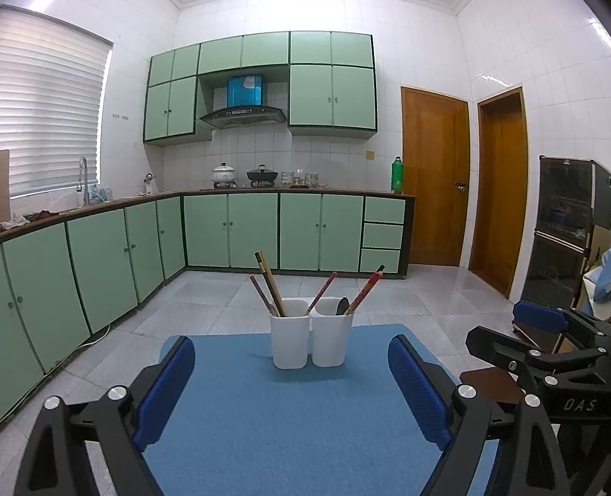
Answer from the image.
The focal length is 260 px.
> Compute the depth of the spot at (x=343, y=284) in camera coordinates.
2.197 m
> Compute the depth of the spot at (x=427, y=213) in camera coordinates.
2.689 m
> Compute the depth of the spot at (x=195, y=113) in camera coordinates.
2.138 m
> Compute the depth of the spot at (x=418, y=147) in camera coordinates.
2.511 m
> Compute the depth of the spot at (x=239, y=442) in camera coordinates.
0.289 m
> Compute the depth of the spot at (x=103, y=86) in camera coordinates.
1.436 m
